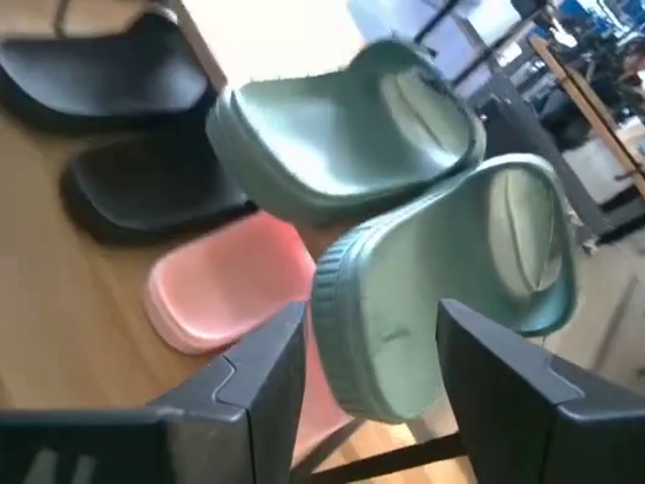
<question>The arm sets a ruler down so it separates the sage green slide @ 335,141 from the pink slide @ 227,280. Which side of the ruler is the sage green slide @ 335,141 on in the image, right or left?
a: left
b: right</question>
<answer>b</answer>
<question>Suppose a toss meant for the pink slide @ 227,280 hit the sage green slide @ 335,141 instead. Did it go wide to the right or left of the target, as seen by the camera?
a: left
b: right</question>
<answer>b</answer>
